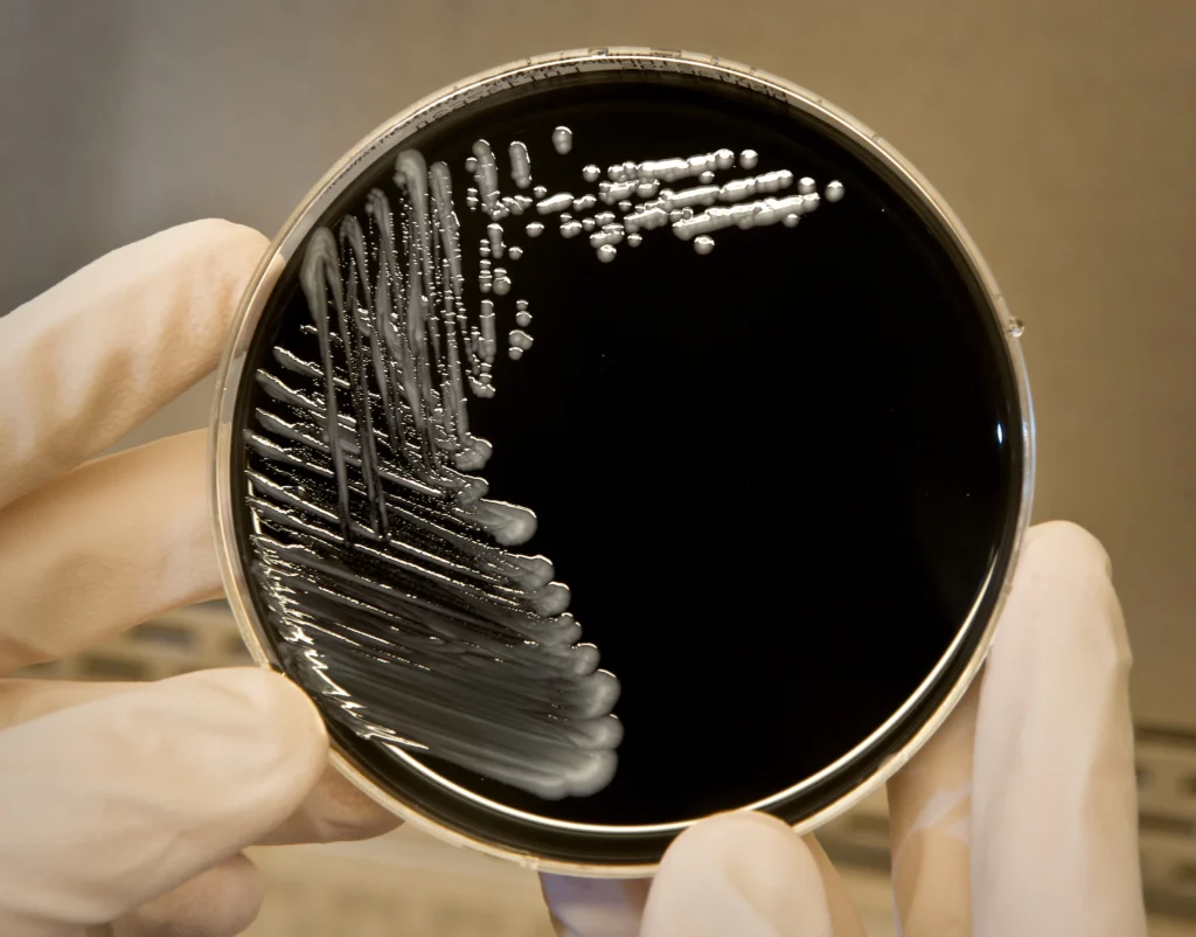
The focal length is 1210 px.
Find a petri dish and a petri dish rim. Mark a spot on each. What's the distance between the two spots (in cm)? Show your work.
Petri dish: pixel (619, 456), depth: about 13.9 cm
Petri dish rim: pixel (508, 83), depth: about 13.4 cm
Gap across the image: about 4.3 cm
Depth gap = 13.9 - 13.4 = 0.5 cm
Straight-line distance = sqrt(gap across the image^2 + depth gap^2) = sqrt(4.3^2 + 0.5^2) = 4.3 cm
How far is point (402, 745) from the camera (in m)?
0.143
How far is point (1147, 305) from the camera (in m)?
0.179
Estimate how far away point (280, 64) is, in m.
0.185
